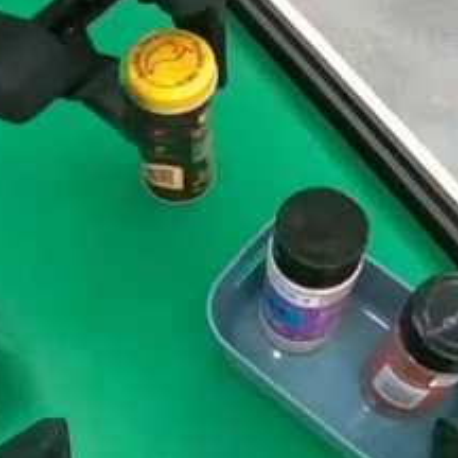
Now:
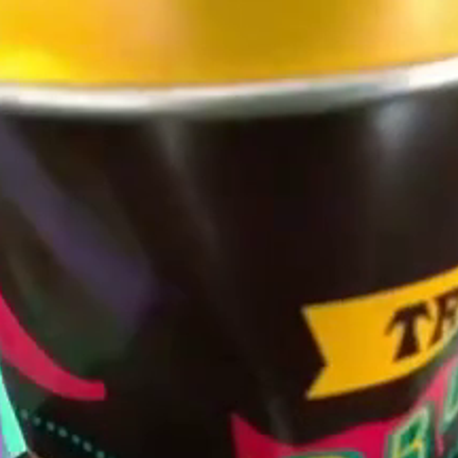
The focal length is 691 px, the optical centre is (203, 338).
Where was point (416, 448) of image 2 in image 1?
moved
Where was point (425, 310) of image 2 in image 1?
moved
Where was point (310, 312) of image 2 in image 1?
out of view
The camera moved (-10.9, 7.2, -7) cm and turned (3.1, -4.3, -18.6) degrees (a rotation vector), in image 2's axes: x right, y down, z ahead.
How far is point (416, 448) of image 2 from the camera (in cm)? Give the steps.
In image 1: it moved, so can't triangulate
Depth by eye ~ 6.0 cm
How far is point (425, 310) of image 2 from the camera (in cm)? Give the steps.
In image 1: it moved, so can't triangulate
Depth by eye ~ 5.2 cm
